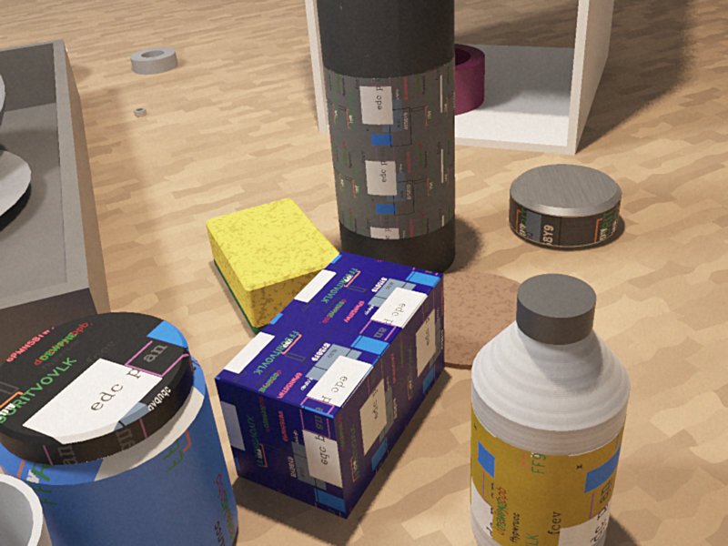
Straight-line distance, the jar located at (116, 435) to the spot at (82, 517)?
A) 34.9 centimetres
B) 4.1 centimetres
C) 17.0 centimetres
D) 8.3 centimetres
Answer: B) 4.1 centimetres
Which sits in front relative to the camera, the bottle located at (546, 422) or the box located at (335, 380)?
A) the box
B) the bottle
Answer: B) the bottle
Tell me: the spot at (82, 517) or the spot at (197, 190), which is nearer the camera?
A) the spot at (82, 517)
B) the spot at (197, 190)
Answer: A) the spot at (82, 517)
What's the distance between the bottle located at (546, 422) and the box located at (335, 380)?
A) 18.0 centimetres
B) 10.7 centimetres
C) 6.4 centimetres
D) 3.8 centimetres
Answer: B) 10.7 centimetres
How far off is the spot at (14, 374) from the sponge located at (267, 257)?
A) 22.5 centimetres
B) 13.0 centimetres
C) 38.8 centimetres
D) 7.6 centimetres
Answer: A) 22.5 centimetres
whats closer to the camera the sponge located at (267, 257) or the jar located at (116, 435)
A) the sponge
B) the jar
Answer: B) the jar
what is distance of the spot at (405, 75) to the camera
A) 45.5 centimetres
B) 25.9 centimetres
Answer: A) 45.5 centimetres
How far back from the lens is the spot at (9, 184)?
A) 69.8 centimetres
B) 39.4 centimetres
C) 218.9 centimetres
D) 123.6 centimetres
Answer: A) 69.8 centimetres
